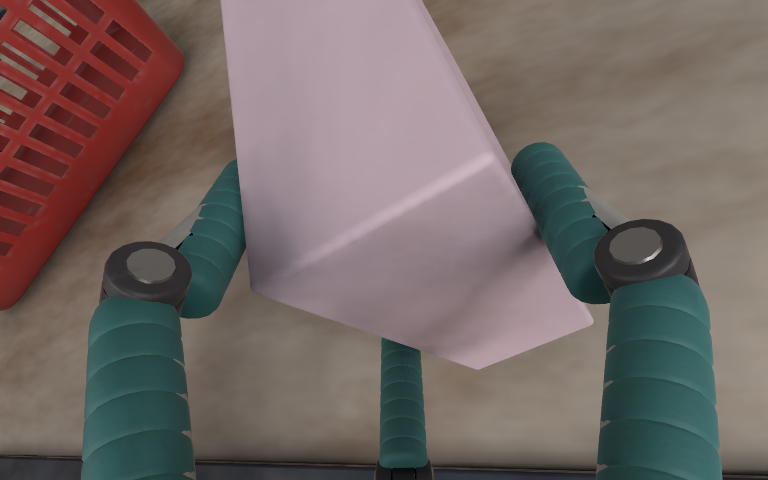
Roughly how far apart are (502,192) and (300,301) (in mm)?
49

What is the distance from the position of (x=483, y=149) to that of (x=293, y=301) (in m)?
0.052

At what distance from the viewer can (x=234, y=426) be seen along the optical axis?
298 millimetres

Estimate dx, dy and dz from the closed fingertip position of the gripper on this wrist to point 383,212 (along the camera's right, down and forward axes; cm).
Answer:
(-0.3, -0.8, -5.1)

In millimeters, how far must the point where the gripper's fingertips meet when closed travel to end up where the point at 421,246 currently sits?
40

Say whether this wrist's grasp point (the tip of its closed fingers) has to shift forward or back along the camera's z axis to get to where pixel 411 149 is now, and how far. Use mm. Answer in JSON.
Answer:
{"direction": "back", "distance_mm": 49}

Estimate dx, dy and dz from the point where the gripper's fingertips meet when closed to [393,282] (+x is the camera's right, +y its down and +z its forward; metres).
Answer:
(-0.001, 0.006, -0.029)

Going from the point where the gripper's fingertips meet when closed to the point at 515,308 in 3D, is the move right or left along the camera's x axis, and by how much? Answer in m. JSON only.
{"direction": "right", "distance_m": 0.038}

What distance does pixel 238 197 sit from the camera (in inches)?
4.11

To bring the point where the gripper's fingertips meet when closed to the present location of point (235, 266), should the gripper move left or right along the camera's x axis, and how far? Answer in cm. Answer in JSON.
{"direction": "left", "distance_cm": 3.5}

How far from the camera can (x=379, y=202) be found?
8.0cm

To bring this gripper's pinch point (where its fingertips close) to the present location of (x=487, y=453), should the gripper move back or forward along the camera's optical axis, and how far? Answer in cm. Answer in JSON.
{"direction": "forward", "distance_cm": 9.4}

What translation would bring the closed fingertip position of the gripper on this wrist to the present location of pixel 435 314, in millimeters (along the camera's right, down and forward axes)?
(12, 18, -4)

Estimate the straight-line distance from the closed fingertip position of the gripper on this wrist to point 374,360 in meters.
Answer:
0.157

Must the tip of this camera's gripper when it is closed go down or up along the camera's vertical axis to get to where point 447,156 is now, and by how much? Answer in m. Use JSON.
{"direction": "up", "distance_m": 0.018}

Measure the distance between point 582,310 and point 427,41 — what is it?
0.116 metres

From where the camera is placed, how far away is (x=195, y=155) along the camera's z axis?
16.88 inches

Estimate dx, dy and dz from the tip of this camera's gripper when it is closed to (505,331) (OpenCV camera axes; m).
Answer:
(0.040, 0.029, 0.028)

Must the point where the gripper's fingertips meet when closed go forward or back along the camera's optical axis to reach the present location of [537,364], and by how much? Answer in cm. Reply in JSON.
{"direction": "forward", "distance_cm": 9.9}

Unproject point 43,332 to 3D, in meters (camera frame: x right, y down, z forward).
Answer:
(-0.336, 0.091, 0.437)
